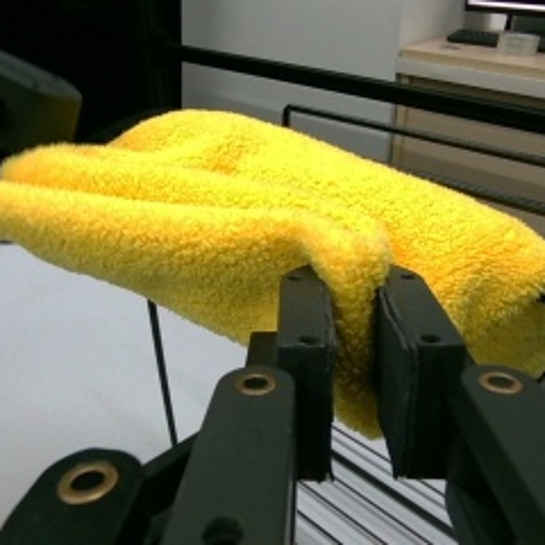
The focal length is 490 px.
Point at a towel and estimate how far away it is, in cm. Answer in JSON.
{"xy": [278, 239], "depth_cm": 10.4}
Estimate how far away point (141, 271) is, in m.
0.12
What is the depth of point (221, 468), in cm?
5.1
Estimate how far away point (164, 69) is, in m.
1.53
